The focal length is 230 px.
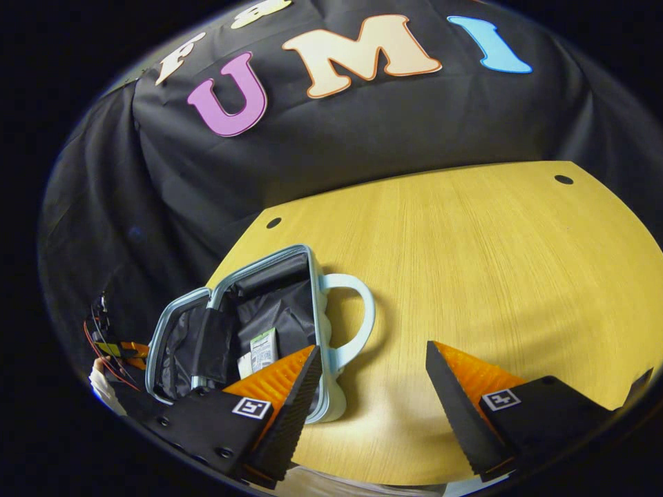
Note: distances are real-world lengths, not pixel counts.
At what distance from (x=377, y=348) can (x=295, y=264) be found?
0.203 metres

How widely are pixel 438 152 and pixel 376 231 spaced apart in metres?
0.324

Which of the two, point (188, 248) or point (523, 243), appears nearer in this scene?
point (523, 243)

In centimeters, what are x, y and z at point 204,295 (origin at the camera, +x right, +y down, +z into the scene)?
(-27.8, 10.8, 41.4)

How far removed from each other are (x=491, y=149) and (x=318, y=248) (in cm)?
56.2

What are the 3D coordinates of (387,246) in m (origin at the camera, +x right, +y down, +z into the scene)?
(0.102, -0.004, 0.400)

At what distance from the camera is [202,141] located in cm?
56.2

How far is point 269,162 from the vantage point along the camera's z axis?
605 millimetres

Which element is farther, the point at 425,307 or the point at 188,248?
the point at 188,248

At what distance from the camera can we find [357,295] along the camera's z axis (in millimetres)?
332

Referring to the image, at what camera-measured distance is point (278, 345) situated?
0.302 m

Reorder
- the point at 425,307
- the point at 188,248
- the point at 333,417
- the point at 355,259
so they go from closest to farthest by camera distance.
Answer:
the point at 333,417, the point at 425,307, the point at 355,259, the point at 188,248

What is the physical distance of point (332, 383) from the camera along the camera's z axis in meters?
0.192

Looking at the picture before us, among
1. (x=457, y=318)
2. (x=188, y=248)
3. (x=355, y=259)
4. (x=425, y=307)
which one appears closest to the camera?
(x=457, y=318)

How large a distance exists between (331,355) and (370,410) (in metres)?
0.094

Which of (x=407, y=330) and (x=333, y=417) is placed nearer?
(x=333, y=417)

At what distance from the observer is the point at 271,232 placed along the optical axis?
1.957 ft

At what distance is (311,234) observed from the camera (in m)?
0.523

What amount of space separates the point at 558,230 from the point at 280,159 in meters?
0.708

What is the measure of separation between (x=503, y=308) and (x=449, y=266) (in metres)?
0.118

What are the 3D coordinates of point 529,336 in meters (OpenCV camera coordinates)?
(0.231, 0.121, 0.165)

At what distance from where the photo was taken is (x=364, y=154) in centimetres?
54.9

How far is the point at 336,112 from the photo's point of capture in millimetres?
474
